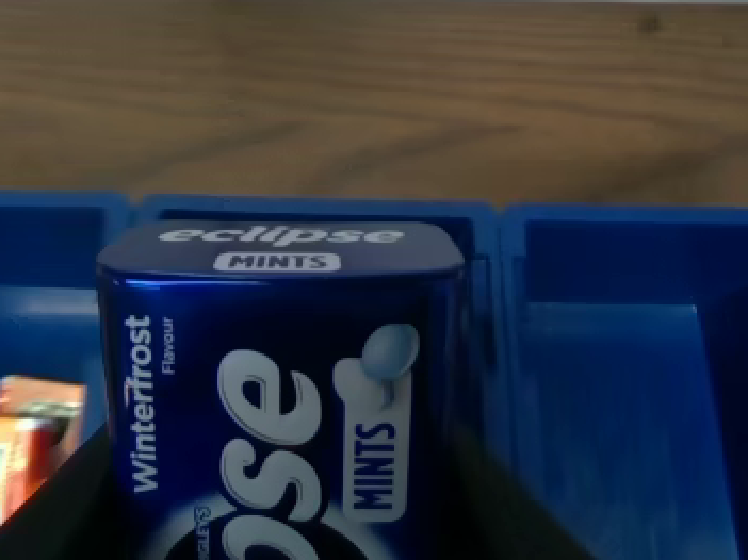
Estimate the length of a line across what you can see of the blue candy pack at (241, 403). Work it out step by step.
Actual size ~ 3.6 cm
Opposite edges: (109, 403), (446, 403)
Size in pixels = 446 - 109 = 337 px
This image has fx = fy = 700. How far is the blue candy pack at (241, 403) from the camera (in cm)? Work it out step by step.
Distance = focal length * actual size / size in pixels = 700 * 3.6 / 337 = 7.5 cm
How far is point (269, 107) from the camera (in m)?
0.297
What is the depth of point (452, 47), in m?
0.306
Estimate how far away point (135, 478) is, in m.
0.075
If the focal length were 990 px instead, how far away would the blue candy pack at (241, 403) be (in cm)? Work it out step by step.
Distance = focal length * actual size / size in pixels = 990 * 3.6 / 337 = 10.6 cm
